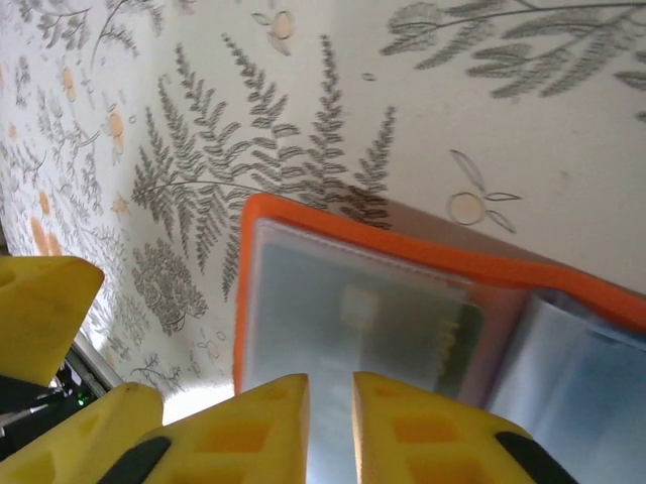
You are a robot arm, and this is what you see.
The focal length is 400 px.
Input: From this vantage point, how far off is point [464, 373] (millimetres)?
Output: 93 millimetres
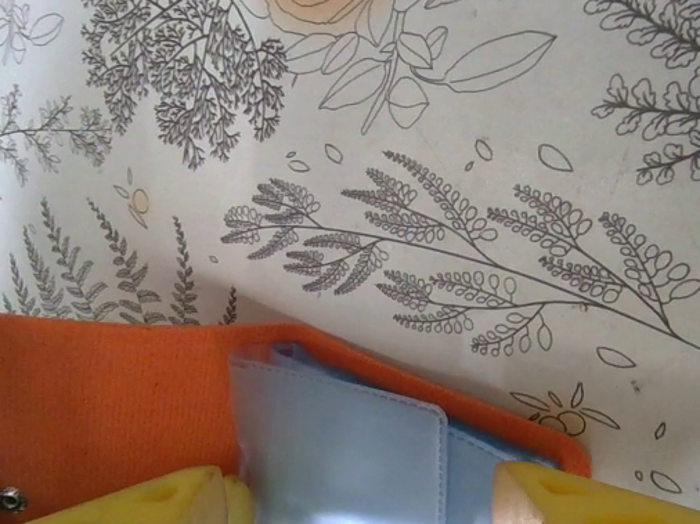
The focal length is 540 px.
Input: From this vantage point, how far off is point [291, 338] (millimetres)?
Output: 133 millimetres
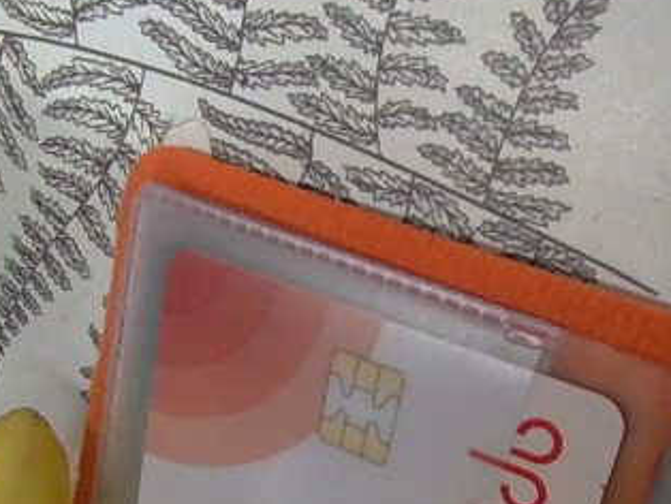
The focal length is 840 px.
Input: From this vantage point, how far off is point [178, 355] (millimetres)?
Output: 105 millimetres
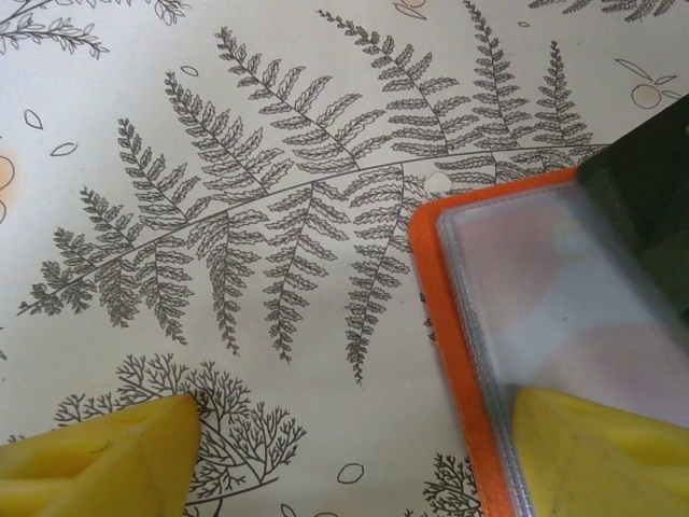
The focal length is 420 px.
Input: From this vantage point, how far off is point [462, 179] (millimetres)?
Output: 112 millimetres
